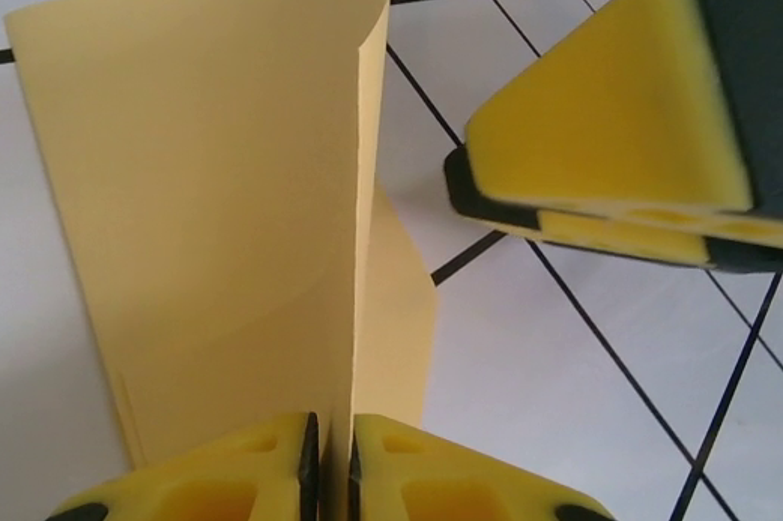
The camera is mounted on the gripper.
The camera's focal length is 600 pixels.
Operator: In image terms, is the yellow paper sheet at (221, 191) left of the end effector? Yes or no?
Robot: yes
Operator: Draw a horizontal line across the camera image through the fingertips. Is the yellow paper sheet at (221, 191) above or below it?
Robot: above
